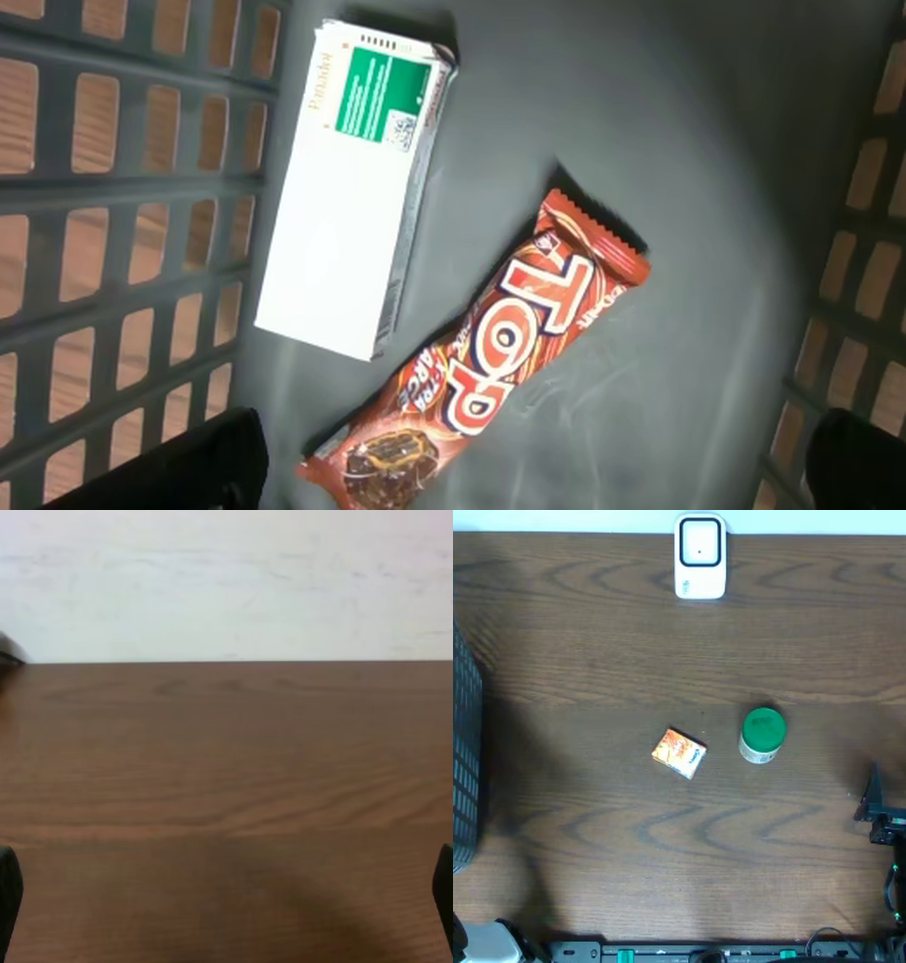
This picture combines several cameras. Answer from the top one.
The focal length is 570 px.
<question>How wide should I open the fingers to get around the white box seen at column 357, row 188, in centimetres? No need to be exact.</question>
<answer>About 5 centimetres across.</answer>
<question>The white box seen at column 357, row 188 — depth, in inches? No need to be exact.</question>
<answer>Close to 9 inches.</answer>
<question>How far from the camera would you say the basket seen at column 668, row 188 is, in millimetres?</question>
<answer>It's about 241 millimetres away.</answer>
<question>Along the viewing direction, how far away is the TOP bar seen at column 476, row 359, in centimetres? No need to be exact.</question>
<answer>It's roughly 23 centimetres from the lens.</answer>
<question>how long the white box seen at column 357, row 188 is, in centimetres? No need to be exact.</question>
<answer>Probably 14 centimetres.</answer>
